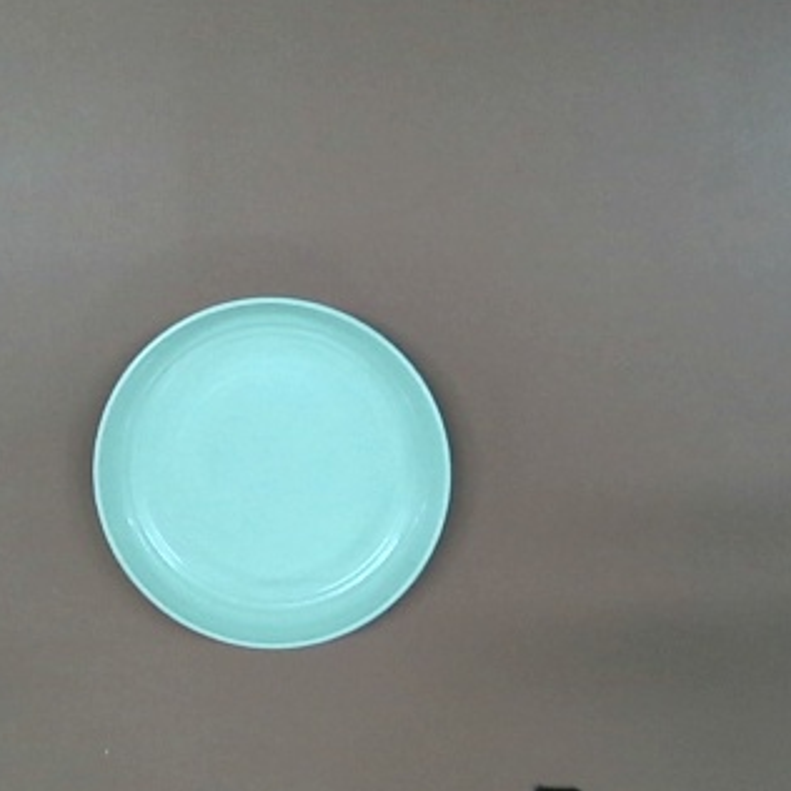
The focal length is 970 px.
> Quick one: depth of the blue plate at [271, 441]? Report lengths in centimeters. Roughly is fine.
About 56 centimeters
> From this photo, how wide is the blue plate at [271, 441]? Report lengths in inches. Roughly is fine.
About 8 inches
